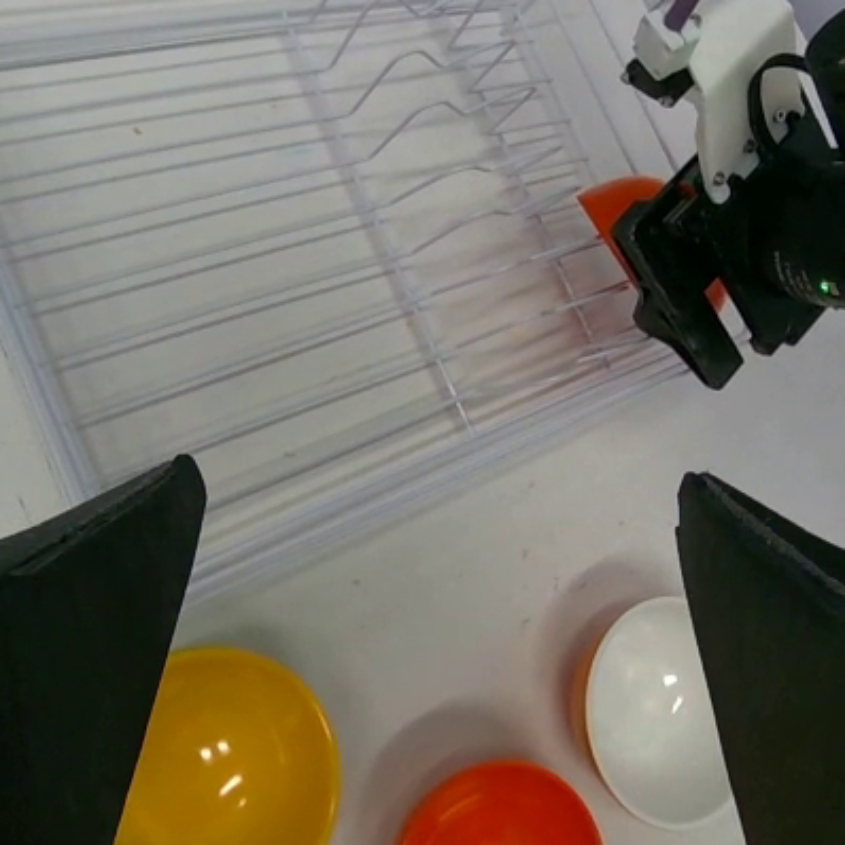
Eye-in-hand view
Taking min over x of the image's centre point and the yellow bowl at <234, 790>, which would be picked, the centre or the object?
A. the centre
B. the object
B. the object
To tow the yellow bowl at <234, 790> toward the nearer side edge of the picture, do you pull it left?
A. no
B. yes
B. yes
